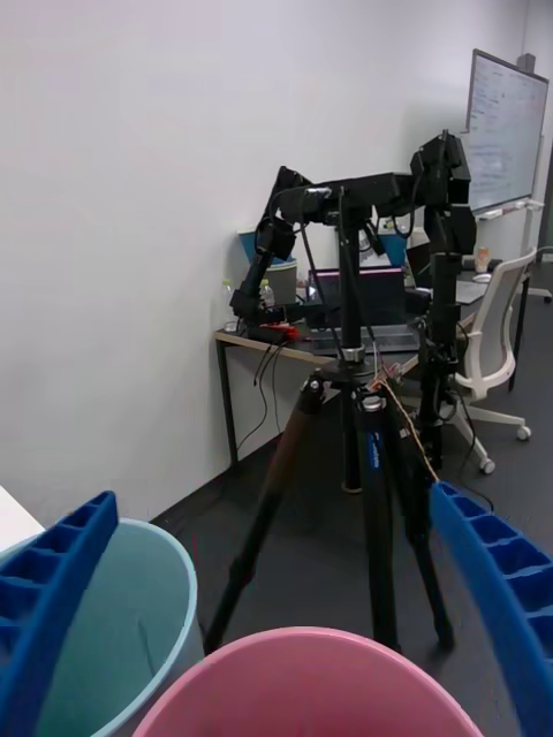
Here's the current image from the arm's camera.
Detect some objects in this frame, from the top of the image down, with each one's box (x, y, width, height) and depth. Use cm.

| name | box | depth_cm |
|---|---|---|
| whiteboard | [465, 50, 83, 161] | 302.5 |
| black tripod | [204, 220, 250, 434] | 68.4 |
| laptop | [407, 243, 81, 62] | 209.1 |
| white office chair | [452, 250, 84, 224] | 199.9 |
| laptop | [306, 267, 113, 89] | 168.4 |
| clear plastic bottle | [221, 279, 16, 54] | 186.5 |
| light blue bucket | [36, 519, 167, 218] | 35.6 |
| pink bucket | [135, 628, 347, 109] | 24.4 |

